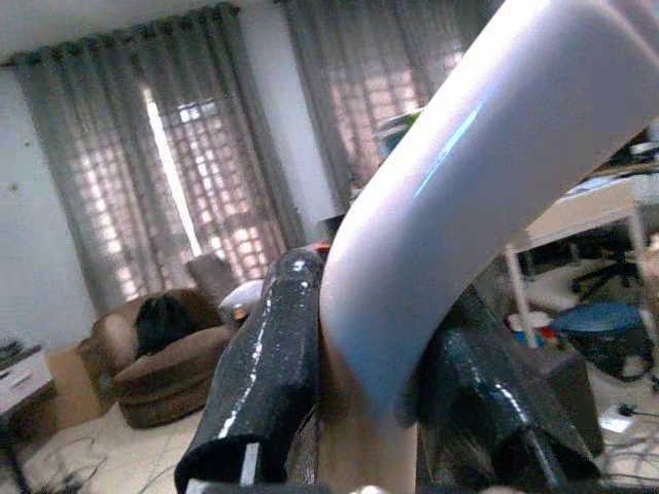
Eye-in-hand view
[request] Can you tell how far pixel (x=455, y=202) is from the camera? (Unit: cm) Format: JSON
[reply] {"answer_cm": 6.0}
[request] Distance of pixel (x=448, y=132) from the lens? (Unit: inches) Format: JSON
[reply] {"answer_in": 2.4}
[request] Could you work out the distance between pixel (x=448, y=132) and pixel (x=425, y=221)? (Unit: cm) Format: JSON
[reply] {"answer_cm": 1.4}
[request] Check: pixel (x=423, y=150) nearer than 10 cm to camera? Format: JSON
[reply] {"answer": true}
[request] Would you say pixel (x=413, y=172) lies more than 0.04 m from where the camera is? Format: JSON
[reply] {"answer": true}
